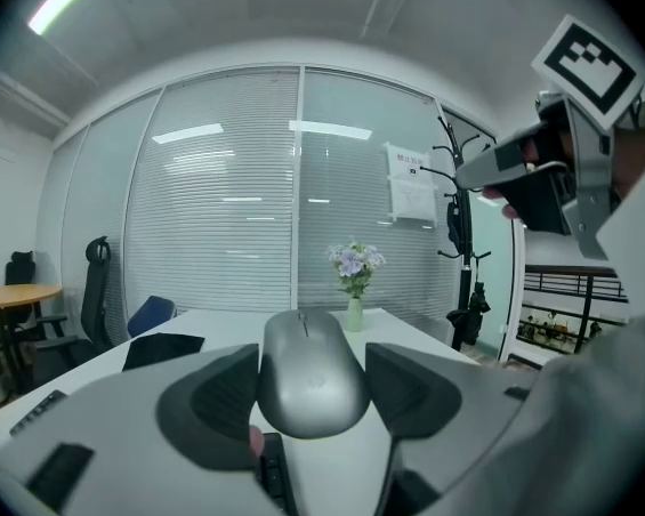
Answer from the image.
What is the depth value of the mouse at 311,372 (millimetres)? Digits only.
73
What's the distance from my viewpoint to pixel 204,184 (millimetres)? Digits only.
742
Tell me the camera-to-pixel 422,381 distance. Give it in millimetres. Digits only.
49
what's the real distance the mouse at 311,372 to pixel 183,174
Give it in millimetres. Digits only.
1116
